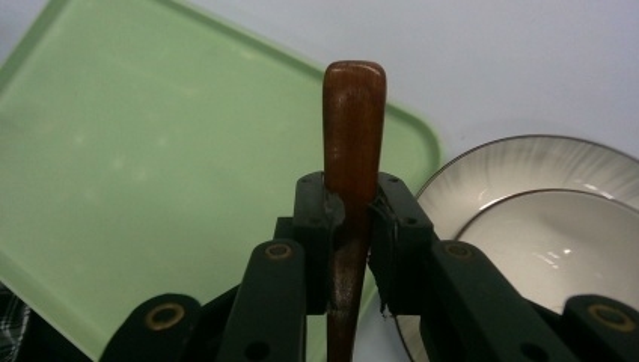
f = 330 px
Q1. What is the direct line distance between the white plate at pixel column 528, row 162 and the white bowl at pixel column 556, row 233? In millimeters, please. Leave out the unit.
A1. 48

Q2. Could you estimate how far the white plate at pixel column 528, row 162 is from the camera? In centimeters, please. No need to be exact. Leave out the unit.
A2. 20

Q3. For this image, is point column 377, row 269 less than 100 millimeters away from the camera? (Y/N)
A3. Y

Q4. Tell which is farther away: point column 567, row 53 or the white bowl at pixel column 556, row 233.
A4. point column 567, row 53

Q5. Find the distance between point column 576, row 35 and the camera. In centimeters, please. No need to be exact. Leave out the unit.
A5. 24

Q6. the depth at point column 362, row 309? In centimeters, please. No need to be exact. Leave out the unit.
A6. 22

